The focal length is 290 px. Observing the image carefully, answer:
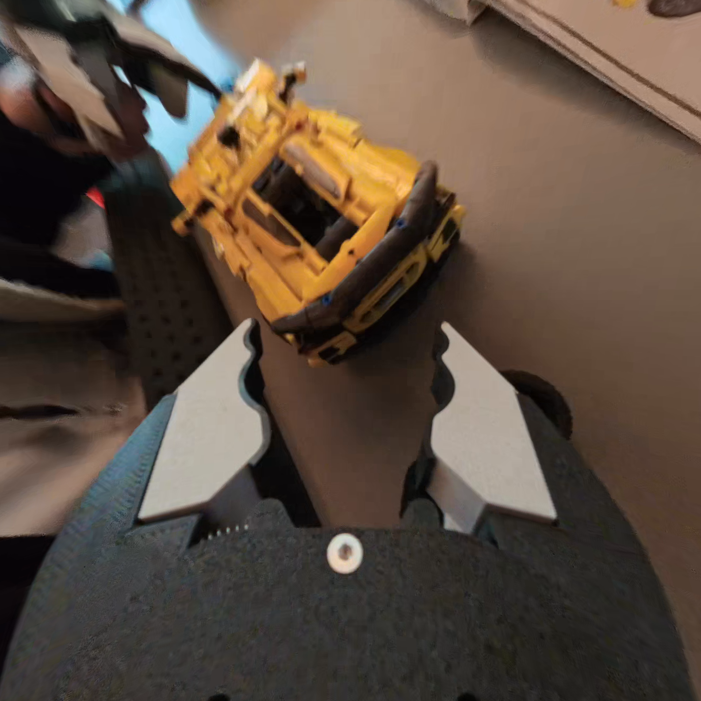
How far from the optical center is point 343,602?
0.04 m

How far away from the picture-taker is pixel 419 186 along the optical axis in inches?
5.31

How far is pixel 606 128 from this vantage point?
6.03 inches

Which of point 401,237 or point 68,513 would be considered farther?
point 68,513

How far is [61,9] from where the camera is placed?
235mm

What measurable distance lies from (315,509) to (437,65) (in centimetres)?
31.8

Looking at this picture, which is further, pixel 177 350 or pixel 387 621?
pixel 177 350

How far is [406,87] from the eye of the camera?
0.718 ft

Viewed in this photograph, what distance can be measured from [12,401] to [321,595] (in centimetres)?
37.5

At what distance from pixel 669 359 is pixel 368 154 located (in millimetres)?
170

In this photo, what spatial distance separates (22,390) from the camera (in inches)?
10.94

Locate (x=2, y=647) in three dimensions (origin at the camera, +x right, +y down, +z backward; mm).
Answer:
(-209, 178, -176)

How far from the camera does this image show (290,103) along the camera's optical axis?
0.20 meters

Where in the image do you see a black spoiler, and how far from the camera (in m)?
[379, 265], 0.137 m

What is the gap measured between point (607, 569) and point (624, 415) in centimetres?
10.9

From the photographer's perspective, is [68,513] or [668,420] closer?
[668,420]

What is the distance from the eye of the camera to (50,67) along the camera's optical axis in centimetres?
20.8

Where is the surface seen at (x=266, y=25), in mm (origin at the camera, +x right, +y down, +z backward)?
(-91, -353, -320)
